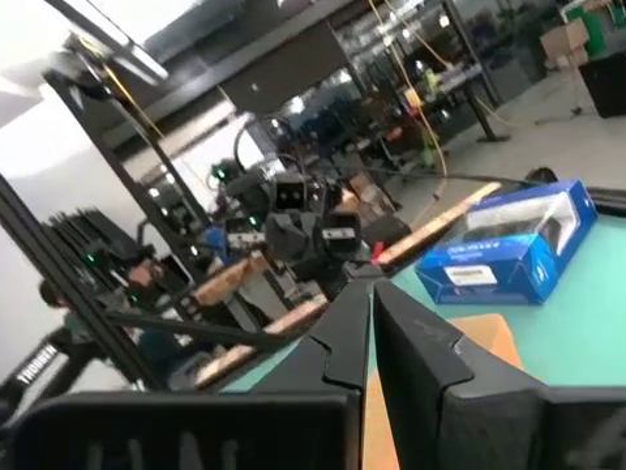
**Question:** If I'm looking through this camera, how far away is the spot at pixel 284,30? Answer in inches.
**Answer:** 137.9 in.

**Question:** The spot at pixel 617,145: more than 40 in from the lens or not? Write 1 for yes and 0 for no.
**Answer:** 1

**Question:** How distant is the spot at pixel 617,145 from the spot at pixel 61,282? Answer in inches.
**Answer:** 95.5 in.

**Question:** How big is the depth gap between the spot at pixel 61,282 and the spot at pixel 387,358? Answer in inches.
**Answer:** 23.6 in.

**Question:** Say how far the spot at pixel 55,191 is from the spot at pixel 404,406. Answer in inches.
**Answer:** 133.8 in.

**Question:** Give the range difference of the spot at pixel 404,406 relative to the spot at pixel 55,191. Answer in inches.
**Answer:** -113.7 in.

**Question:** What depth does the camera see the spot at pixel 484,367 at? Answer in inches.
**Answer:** 2.4 in.

